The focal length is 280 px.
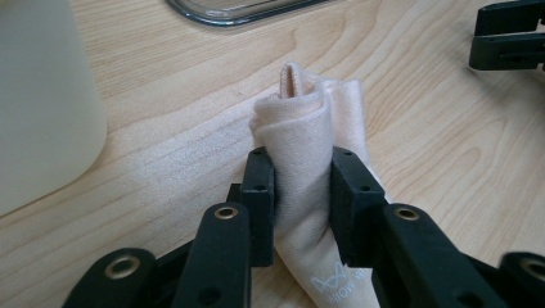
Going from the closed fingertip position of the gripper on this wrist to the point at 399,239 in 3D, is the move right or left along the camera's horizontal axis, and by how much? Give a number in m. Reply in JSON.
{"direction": "right", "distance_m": 0.018}

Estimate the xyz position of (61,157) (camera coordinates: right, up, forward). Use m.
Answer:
(-0.065, -0.001, 0.085)

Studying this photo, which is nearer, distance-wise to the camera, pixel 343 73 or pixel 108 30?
pixel 108 30

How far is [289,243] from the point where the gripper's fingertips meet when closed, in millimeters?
31

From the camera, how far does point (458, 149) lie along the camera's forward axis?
6.76 inches

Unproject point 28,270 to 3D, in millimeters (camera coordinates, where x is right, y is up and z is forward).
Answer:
(-79, -37, 89)

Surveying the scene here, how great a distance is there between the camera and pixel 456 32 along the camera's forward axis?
23.8 centimetres

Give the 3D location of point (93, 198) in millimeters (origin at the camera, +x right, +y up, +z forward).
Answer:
(-67, -16, 104)

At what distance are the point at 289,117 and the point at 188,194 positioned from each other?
5.6 cm

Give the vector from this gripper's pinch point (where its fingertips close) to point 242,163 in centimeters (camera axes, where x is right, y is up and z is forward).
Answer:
(-2.3, 0.3, 1.4)

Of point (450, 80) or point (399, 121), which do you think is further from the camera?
point (450, 80)

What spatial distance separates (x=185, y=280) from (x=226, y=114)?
0.096 m

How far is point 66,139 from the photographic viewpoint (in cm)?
8.1

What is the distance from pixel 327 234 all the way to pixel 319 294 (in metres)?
0.019

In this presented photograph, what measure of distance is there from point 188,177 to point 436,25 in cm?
24.1

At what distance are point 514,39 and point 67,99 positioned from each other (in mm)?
250

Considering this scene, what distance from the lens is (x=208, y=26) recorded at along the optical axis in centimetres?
16.0

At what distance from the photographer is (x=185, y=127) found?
127 millimetres

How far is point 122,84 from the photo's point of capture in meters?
0.128

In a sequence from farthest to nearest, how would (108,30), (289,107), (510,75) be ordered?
(510,75)
(108,30)
(289,107)

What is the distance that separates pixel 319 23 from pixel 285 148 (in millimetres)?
137

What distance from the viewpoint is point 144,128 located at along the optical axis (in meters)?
0.122

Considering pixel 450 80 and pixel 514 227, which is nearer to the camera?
pixel 514 227

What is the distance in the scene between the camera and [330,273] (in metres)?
0.091

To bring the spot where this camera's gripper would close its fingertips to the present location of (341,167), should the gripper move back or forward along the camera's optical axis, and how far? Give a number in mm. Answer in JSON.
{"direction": "back", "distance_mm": 27}

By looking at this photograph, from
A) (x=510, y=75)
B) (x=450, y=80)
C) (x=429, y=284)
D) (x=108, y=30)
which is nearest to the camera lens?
(x=429, y=284)

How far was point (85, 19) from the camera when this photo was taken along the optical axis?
139mm
